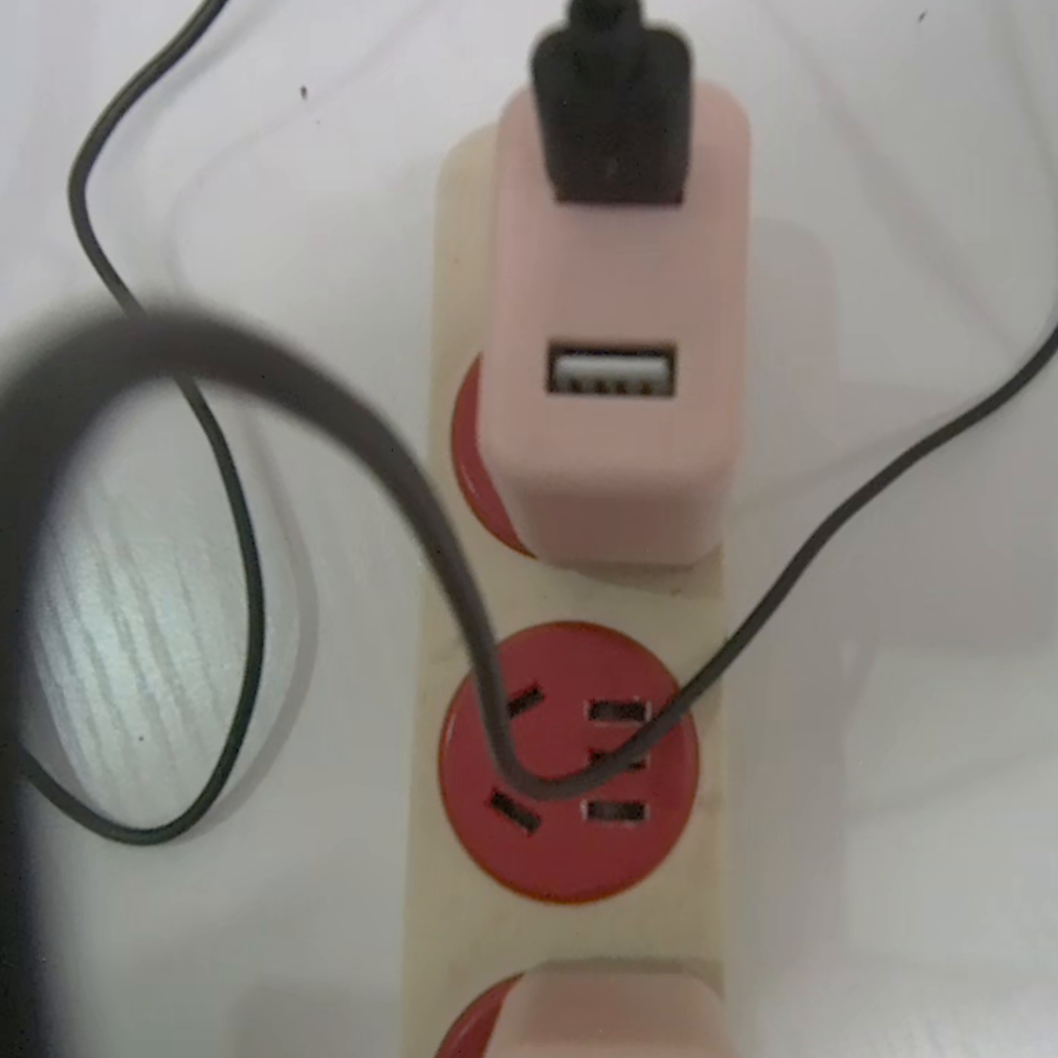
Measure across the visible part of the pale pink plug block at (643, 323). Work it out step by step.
Physical size ≈ 2.4 cm
Edge pixels: (487, 315), (745, 329)
Apparent size = √((745 − 487)² + (329 − 315)²) = 258 px
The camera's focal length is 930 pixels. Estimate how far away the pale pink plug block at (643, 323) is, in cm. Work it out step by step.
Depth = focal length × physical size ÷ apparent size = 930 × 2.4 ÷ 258 = 8.7 cm
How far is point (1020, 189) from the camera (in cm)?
16.7
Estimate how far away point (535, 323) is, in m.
0.087
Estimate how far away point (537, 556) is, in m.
0.116
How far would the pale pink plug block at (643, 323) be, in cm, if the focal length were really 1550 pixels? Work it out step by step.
Depth = focal length × physical size ÷ apparent size = 1550 × 2.4 ÷ 258 = 14.4 cm
